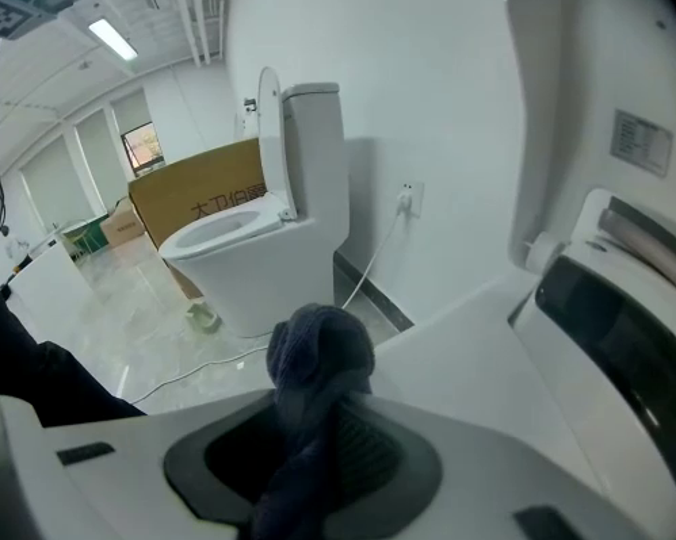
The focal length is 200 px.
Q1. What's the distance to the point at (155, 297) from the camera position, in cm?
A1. 94.8 cm

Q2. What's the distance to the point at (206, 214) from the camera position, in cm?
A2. 77.1 cm

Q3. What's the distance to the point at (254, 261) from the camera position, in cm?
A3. 53.2 cm

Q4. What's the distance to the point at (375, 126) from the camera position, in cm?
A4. 48.8 cm

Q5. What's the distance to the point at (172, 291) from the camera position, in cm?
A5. 98.2 cm

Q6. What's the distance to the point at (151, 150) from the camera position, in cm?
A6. 252.7 cm

